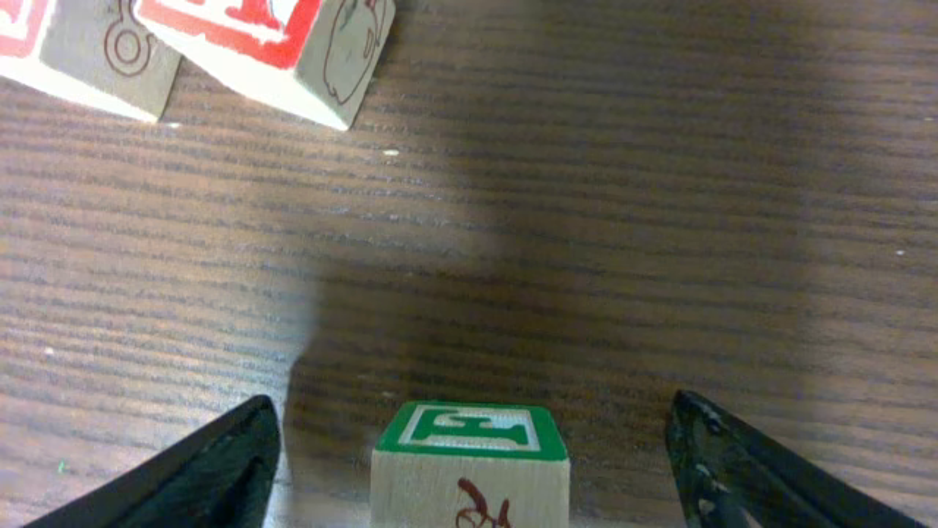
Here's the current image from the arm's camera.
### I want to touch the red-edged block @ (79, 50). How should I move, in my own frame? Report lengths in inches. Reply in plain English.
The TCP reaches the red-edged block @ (79, 50) after a tool-frame translation of 3 in left, 3 in up and 1 in forward.

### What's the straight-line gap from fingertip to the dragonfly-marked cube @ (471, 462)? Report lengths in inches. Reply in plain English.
The separation between the fingertips and the dragonfly-marked cube @ (471, 462) measures 1 in.

